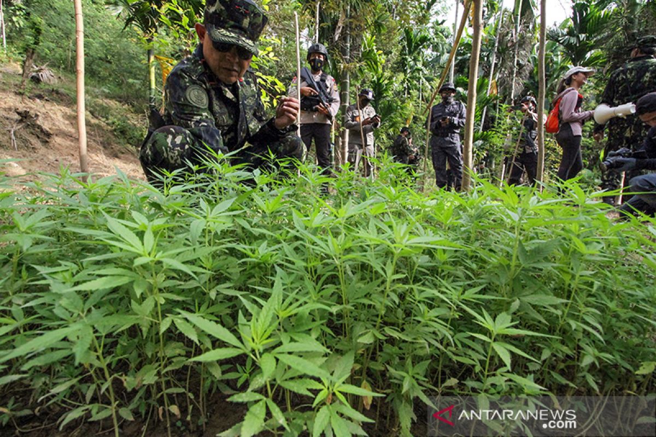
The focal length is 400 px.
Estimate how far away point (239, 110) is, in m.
2.81
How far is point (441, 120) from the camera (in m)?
5.51
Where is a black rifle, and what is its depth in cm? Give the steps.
Location: (314, 99)
Edges: (302, 68), (328, 118)
Size in the image = sqrt((328 - 302)^2 + (118 - 68)^2) = 56 px
Actual size ≈ 63.1 cm
Depth = focal length * actual size / size in the image = 400 * 63.1 / 56 = 450.7 cm
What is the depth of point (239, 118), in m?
2.82
